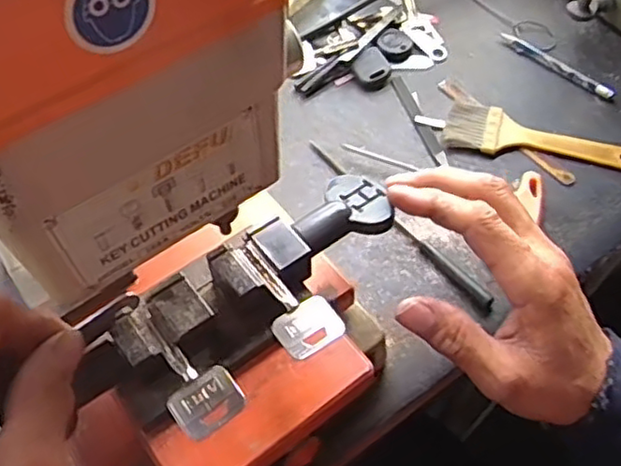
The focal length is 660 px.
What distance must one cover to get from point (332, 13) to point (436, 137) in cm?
15.1

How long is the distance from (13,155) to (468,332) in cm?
21.7

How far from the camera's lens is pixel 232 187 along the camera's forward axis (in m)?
0.261

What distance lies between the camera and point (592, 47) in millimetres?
527

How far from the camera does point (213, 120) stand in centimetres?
22.8

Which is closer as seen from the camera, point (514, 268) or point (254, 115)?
point (254, 115)

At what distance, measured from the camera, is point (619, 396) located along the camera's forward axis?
31.7cm

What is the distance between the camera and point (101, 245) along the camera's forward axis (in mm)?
235

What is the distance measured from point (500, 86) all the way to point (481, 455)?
0.305 meters

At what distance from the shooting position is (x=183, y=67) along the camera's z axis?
0.659ft

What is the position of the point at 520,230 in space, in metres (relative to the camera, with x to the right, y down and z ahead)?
(0.106, -0.001, 0.332)

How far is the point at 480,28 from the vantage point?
540 mm

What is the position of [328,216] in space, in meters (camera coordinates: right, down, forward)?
(0.009, -0.008, 0.330)

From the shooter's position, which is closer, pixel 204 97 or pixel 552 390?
pixel 204 97

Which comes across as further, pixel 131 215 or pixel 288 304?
pixel 288 304

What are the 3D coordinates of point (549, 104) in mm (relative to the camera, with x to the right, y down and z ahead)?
(182, -98, 501)

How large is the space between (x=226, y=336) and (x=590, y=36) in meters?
0.407

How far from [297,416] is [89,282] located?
0.114 m

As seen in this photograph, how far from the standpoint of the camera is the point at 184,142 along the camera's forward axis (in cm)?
22.6

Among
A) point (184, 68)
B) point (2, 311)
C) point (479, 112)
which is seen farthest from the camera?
point (479, 112)

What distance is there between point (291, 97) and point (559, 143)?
20.2 centimetres

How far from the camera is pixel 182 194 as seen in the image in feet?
0.801

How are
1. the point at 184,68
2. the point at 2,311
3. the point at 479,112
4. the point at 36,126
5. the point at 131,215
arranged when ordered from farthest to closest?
the point at 479,112 > the point at 2,311 > the point at 131,215 > the point at 184,68 > the point at 36,126
